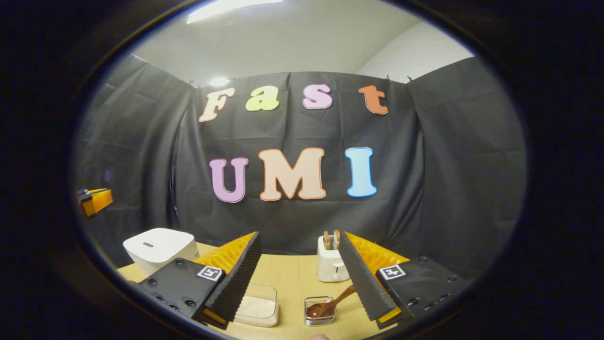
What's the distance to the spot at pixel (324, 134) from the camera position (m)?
Around 0.915 m
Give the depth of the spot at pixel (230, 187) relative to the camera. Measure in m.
Around 0.895 m
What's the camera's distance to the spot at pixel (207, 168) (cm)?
Around 88.4 cm
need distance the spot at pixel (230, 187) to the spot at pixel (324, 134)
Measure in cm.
Around 70.1 cm
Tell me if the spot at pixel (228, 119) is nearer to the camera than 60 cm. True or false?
False
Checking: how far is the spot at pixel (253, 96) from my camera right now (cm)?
Around 93.4 cm
